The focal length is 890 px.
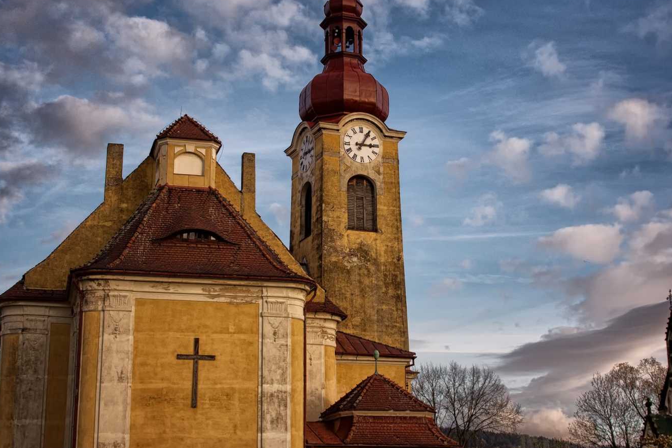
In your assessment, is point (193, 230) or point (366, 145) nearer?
point (193, 230)

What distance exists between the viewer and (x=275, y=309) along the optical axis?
25653 millimetres

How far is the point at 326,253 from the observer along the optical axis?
44.5 m

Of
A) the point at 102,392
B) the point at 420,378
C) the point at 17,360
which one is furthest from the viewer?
the point at 420,378

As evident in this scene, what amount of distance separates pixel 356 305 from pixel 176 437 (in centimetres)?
2082

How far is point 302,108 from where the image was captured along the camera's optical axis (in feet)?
167

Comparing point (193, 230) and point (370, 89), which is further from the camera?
point (370, 89)

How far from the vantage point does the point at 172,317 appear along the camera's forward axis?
24.9 meters

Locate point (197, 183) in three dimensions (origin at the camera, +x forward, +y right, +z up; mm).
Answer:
(30248, -4724, 1379)

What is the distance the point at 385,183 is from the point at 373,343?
472 inches

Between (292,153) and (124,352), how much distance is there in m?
28.2

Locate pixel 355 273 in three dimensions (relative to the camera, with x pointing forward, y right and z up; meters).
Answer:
(44.47, 0.97, -2.47)

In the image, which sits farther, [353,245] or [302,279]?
[353,245]

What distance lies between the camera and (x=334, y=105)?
4889 cm

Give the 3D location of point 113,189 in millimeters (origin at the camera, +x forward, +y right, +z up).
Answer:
(31920, -7951, 1234)

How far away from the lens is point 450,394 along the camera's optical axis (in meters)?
67.7

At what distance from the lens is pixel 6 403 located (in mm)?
28255

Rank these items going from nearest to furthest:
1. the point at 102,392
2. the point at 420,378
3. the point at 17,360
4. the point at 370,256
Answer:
the point at 102,392 < the point at 17,360 < the point at 370,256 < the point at 420,378

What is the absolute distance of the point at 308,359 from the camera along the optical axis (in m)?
30.5

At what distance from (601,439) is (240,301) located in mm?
47284

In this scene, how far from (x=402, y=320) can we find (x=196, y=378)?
830 inches

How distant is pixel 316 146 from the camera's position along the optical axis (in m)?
47.5

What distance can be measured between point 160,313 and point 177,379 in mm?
1933
